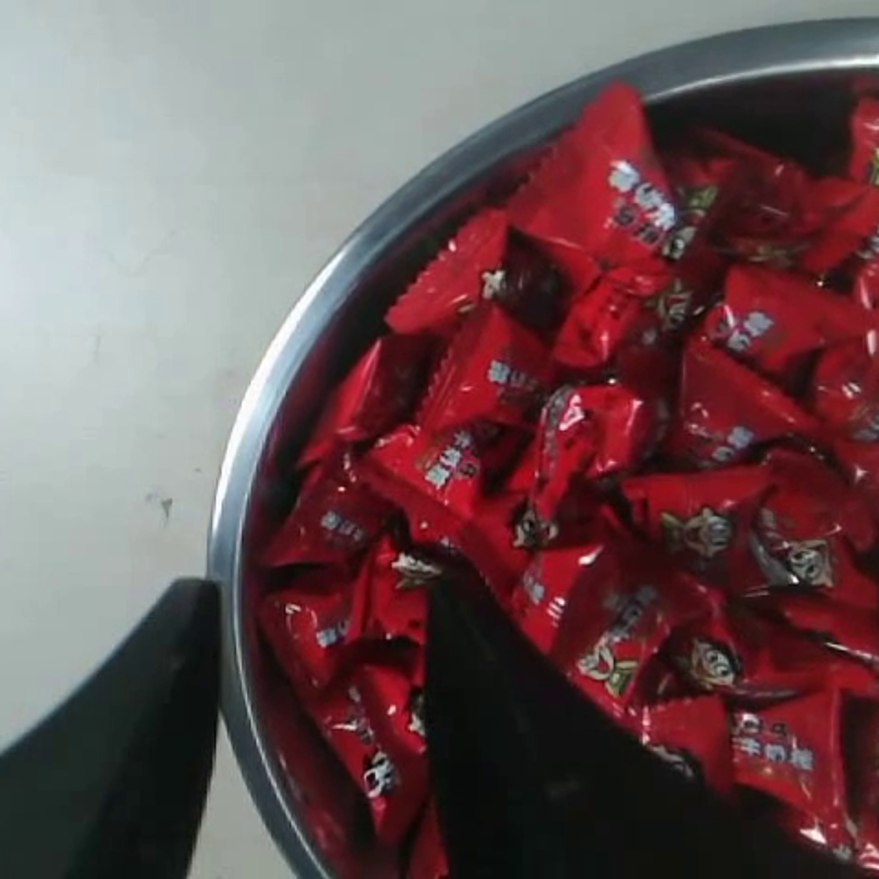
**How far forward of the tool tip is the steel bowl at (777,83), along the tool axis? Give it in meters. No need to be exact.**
0.06

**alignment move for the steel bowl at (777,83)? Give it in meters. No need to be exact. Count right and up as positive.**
(0.08, 0.07)

